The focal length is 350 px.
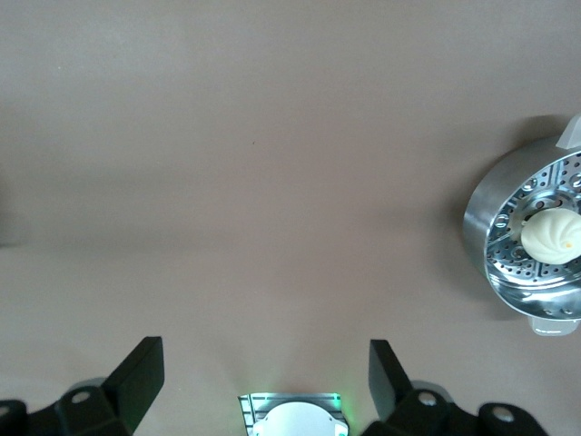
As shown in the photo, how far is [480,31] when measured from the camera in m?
0.417

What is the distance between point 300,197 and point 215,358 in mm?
357

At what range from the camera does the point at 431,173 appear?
489mm

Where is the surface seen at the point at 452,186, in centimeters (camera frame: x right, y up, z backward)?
(22.5, 4.6, -49.3)

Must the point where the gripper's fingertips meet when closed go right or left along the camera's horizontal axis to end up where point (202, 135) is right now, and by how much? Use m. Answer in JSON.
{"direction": "left", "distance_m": 0.115}

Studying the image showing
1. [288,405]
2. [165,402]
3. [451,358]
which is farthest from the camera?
[165,402]

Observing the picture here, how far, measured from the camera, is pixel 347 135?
1.564ft

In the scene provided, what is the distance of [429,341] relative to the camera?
1.975ft

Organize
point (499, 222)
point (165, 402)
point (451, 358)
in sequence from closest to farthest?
point (499, 222)
point (451, 358)
point (165, 402)

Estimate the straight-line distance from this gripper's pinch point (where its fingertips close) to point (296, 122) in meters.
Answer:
0.365

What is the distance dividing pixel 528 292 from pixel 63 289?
0.771m

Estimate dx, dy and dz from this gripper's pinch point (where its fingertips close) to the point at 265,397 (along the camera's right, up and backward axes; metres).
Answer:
(-0.042, -0.288, -0.520)

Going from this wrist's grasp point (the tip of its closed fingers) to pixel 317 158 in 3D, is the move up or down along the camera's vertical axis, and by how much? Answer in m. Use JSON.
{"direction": "up", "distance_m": 0.145}

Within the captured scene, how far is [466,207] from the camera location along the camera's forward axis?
50.4 cm

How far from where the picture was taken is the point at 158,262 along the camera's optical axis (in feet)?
1.897

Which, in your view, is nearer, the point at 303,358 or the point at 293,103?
the point at 293,103

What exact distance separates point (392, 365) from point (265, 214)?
0.419m

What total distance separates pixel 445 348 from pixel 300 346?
0.251 m

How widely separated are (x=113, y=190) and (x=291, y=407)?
493 mm

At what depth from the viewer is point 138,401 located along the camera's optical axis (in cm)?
12.6

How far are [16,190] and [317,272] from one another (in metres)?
0.490

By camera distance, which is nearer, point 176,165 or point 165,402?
point 176,165

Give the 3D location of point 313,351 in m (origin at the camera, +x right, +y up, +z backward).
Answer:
(0.037, -0.238, -0.630)

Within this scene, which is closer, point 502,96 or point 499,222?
point 502,96

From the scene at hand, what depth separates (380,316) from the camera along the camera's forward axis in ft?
1.934

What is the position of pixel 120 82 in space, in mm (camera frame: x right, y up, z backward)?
(-233, 185, -470)

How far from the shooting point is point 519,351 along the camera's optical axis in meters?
0.598
